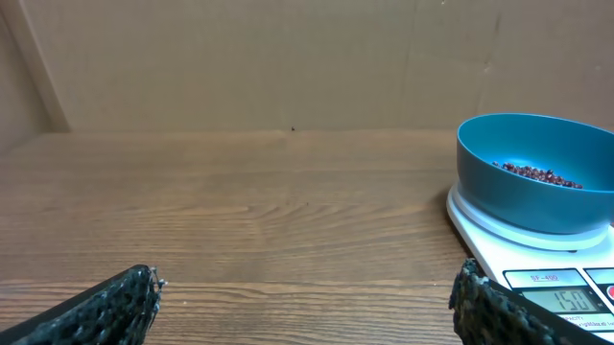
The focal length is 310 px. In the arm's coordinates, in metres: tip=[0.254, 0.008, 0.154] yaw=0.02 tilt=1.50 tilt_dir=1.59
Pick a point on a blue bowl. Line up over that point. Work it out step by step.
Blue bowl: pixel (547, 143)
Spot straight below the gripper: below the picture
Offset right in the picture ≈ 0.286 m
Offset up in the picture ≈ 0.271 m
Picture right, in the arm's axes = (cos(yaw), sin(yaw)) = (cos(0.02), sin(0.02)) = (1.000, 0.020)
Picture up, in the arm's axes = (-sin(yaw), cos(yaw)) = (-0.020, 1.000)
Move = offset right × picture right + offset up × picture up = 0.286 × (1.000, 0.020) + 0.271 × (-0.020, 1.000) = (0.281, 0.277) m
Goal = tip + move = (0.254, 0.008) + (0.281, 0.277) = (0.535, 0.285) m
Distance to move = √(0.281² + 0.277²) = 0.395 m
Lined up before moving (within 0.02 m)? 0.395 ≥ 0.02, so no
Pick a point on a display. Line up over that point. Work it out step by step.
Display: pixel (563, 300)
Spot straight below the gripper: below the picture
Offset right in the picture ≈ 0.209 m
Offset up in the picture ≈ 0.101 m
Picture right, in the arm's axes = (cos(yaw), sin(yaw)) = (cos(0.02), sin(0.02)) = (1.000, 0.020)
Picture up, in the arm's axes = (-sin(yaw), cos(yaw)) = (-0.020, 1.000)
Move = offset right × picture right + offset up × picture up = 0.209 × (1.000, 0.020) + 0.101 × (-0.020, 1.000) = (0.207, 0.105) m
Goal = tip + move = (0.254, 0.008) + (0.207, 0.105) = (0.461, 0.113) m
Distance to move = √(0.207² + 0.105²) = 0.232 m
Lined up before moving (within 0.02 m)? 0.232 ≥ 0.02, so no
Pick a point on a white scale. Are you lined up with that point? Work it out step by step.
White scale: pixel (553, 267)
Spot straight below the gripper: below the picture
Offset right in the picture ≈ 0.220 m
Offset up in the picture ≈ 0.131 m
Picture right, in the arm's axes = (cos(yaw), sin(yaw)) = (cos(0.02), sin(0.02)) = (1.000, 0.020)
Picture up, in the arm's axes = (-sin(yaw), cos(yaw)) = (-0.020, 1.000)
Move = offset right × picture right + offset up × picture up = 0.220 × (1.000, 0.020) + 0.131 × (-0.020, 1.000) = (0.217, 0.135) m
Goal = tip + move = (0.254, 0.008) + (0.217, 0.135) = (0.471, 0.143) m
Distance to move = √(0.217² + 0.135²) = 0.256 m
Lined up (within 0.02 m)? 0.256 ≥ 0.02, so no
